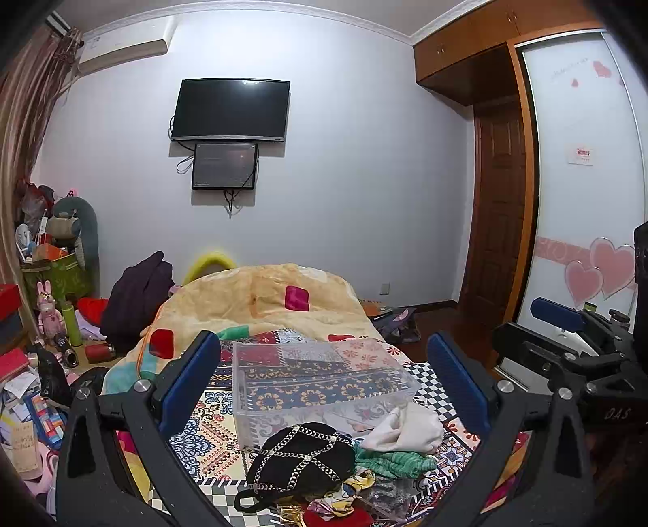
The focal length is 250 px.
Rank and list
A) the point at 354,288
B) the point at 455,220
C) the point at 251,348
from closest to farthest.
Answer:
the point at 251,348, the point at 354,288, the point at 455,220

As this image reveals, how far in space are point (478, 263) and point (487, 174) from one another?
82.0 cm

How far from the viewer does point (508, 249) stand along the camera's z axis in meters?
1.606

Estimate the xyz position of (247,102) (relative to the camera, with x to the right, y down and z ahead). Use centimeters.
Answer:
(-47.7, -98.8, 126.2)

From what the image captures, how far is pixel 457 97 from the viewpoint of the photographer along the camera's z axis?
1.735 m

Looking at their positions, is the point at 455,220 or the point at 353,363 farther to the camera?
the point at 455,220

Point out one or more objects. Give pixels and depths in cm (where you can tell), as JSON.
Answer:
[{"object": "dark television", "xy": [231, 109], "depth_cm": 124.3}, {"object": "smaller screen", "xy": [225, 165], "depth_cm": 132.5}, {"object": "small yellow-and-white patterned cloth", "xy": [357, 485]}, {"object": "cream cloth", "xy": [405, 432], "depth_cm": 22.5}, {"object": "bed", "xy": [429, 377]}, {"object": "clear plastic box", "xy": [320, 381]}]

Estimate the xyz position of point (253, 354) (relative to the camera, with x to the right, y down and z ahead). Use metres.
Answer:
(-0.117, 0.153, 0.382)

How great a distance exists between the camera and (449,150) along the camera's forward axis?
188.5 cm

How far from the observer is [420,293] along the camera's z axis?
2.120 m

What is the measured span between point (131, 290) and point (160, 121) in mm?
1184

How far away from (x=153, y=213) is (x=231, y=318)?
1.108 m

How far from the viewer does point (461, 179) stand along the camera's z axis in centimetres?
199.5

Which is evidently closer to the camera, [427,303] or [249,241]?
[249,241]

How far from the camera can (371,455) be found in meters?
0.209

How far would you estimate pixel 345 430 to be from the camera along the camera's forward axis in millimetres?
288

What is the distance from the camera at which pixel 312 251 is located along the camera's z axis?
5.602ft

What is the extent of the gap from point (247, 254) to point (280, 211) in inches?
13.86
